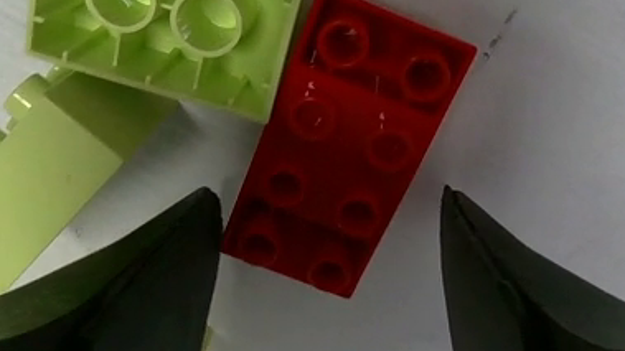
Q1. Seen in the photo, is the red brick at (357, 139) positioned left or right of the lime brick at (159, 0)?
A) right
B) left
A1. A

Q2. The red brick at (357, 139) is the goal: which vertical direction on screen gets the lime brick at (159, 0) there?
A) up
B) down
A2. B

